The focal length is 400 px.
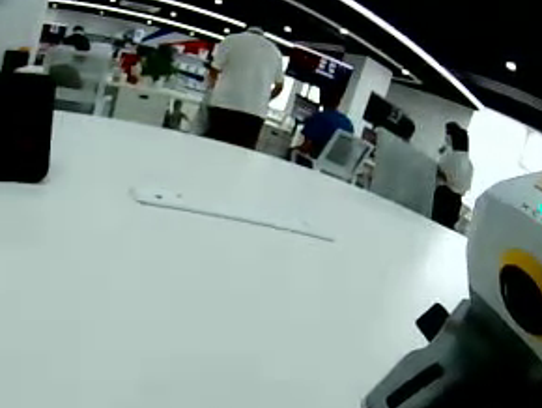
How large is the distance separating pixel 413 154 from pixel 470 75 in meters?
4.799

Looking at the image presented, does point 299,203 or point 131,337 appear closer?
point 131,337

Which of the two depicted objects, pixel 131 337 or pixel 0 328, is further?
pixel 131 337

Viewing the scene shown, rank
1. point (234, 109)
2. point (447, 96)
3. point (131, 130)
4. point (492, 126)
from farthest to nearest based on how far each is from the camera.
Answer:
point (447, 96) → point (492, 126) → point (234, 109) → point (131, 130)

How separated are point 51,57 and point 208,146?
8.236ft

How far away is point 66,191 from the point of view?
39.8 cm

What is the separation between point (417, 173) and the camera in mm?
1790

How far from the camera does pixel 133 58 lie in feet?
12.329

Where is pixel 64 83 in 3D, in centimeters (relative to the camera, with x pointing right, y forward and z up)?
(-150.3, 272.7, 103.3)

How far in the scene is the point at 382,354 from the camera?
327 millimetres

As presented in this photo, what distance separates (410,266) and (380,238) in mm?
111

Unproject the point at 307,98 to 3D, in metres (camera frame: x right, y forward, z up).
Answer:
(0.415, 4.112, 1.122)

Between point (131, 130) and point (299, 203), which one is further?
point (131, 130)

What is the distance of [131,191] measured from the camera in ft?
1.525

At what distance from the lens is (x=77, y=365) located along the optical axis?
7.05 inches

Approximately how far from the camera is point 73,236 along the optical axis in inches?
12.24

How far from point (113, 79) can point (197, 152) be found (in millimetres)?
2860

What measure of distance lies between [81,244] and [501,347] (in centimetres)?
30.4

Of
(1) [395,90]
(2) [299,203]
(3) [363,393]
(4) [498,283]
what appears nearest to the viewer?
(4) [498,283]

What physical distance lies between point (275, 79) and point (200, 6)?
4.120m

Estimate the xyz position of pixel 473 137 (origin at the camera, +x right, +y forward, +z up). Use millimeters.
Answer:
(3349, 5934, 1284)

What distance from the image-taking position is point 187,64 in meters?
5.653

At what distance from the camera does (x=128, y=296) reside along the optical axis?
0.849 feet
